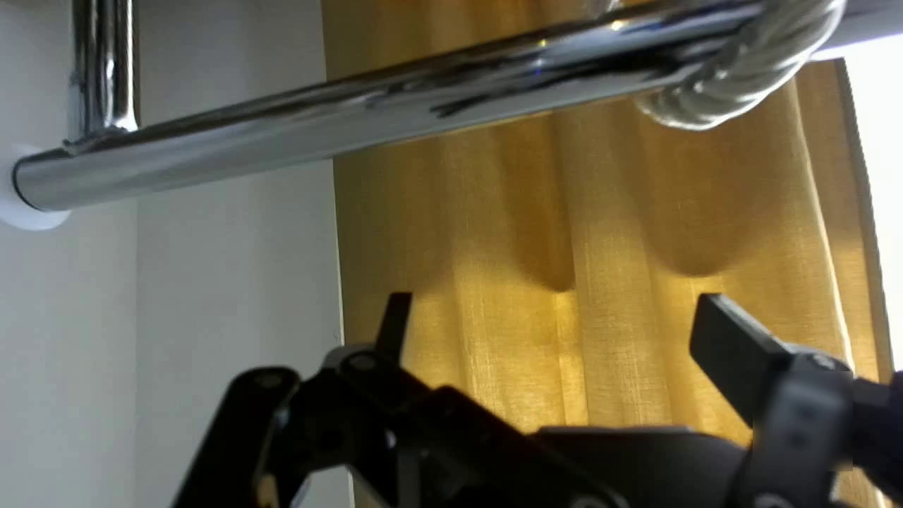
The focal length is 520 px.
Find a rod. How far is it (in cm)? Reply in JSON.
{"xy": [625, 53], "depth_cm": 15.2}
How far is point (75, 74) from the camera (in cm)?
21.0
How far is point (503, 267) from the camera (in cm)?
96.8
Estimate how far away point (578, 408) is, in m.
0.92
